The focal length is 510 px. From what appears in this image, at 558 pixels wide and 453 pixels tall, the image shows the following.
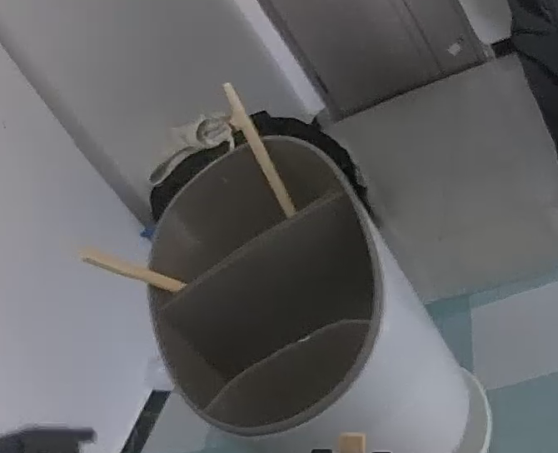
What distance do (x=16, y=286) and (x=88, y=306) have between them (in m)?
0.208

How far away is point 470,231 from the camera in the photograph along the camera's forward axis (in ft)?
3.833

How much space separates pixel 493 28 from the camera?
214.9 centimetres

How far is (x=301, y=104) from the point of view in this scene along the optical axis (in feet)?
8.581

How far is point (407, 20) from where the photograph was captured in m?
2.275

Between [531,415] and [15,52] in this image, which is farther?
[15,52]

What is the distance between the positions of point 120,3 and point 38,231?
978 millimetres

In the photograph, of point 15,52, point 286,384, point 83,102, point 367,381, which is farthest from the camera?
point 83,102

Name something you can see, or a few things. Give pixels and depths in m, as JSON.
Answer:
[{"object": "white holder", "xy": [406, 373], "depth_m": 0.189}]

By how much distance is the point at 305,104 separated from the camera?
2641mm

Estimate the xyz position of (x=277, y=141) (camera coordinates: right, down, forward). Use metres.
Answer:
(-0.001, -0.040, 0.239)

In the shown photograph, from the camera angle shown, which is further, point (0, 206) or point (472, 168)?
point (472, 168)

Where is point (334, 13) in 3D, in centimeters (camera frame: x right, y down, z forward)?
(23.5, -105.8, 237.2)

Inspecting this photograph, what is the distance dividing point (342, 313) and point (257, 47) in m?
2.380

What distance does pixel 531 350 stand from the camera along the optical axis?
0.858ft

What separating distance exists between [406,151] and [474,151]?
333mm

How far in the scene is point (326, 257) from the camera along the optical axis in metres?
0.222

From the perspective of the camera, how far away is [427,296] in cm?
105.7
